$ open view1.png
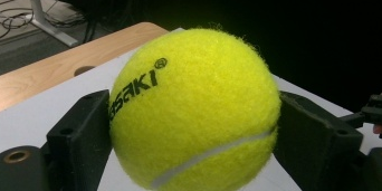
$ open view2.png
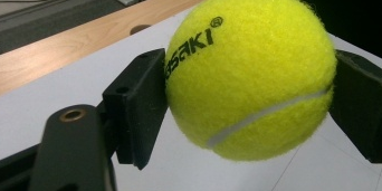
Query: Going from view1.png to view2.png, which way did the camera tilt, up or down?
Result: Down
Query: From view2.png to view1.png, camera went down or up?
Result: Up
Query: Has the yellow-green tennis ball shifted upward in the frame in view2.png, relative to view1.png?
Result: Yes
